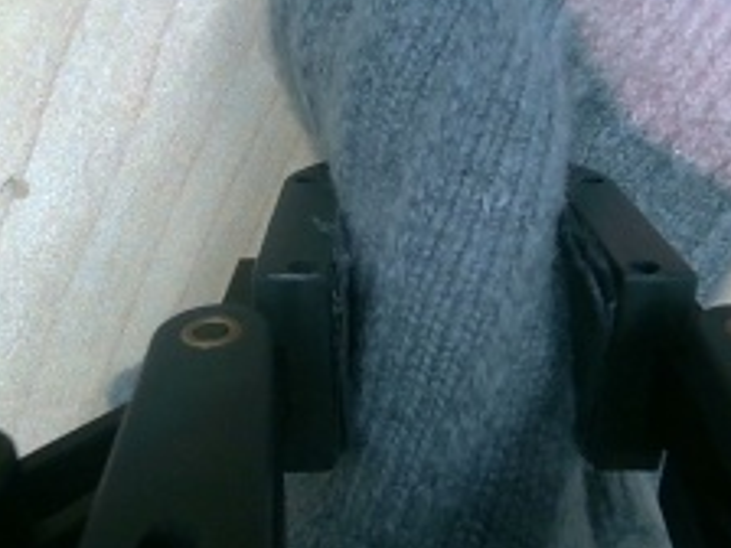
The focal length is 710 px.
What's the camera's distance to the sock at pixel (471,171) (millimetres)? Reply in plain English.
Roughly 84 millimeters.
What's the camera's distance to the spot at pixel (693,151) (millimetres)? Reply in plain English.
Roughly 101 millimeters.
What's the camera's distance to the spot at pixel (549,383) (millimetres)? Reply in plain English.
Roughly 85 millimeters.
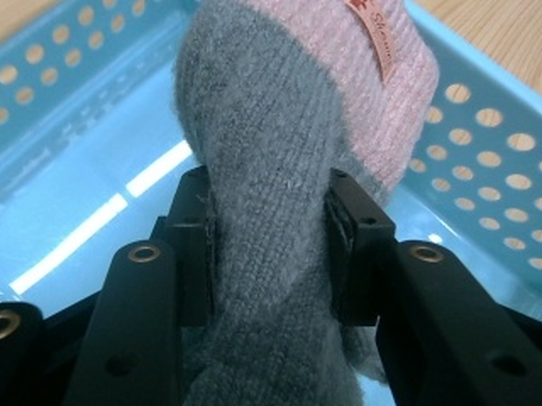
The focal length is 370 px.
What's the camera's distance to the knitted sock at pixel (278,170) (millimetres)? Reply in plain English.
Roughly 88 millimeters.
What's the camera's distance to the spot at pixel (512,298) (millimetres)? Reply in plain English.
Roughly 204 millimeters.
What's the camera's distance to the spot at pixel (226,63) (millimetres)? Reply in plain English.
Roughly 92 millimeters.
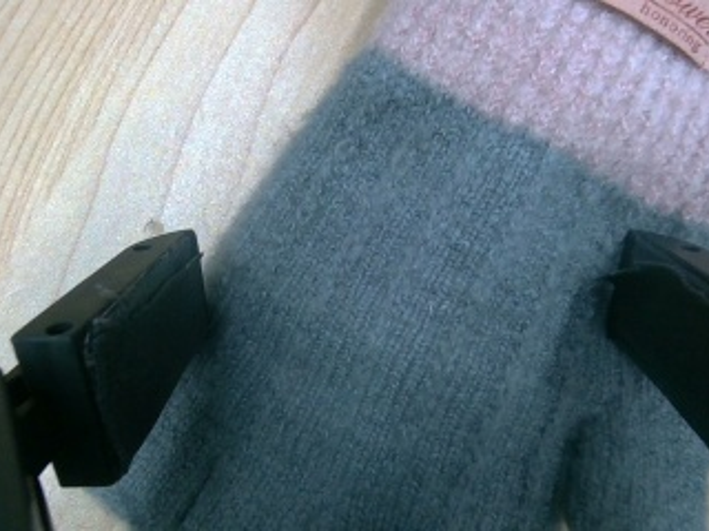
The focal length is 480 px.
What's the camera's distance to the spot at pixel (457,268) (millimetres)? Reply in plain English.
Roughly 86 millimeters.
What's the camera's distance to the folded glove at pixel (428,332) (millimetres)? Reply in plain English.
Roughly 86 millimeters.
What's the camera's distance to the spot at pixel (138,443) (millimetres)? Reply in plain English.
Roughly 70 millimeters.
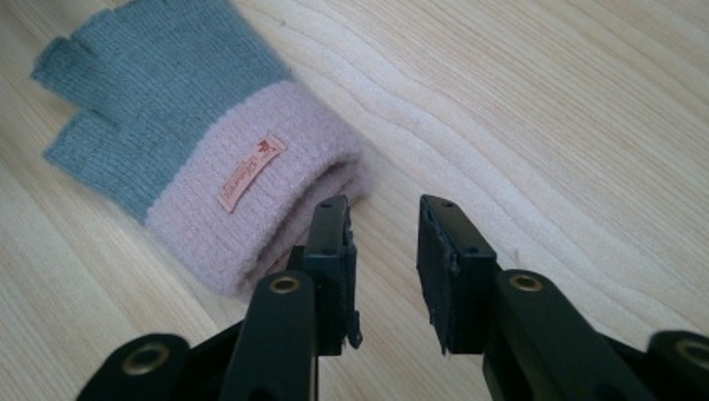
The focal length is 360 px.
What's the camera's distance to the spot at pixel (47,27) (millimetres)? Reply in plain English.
Roughly 198 millimeters.
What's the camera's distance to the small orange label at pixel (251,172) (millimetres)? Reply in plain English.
Roughly 132 millimeters.
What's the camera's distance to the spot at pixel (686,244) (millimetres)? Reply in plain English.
Roughly 158 millimeters.
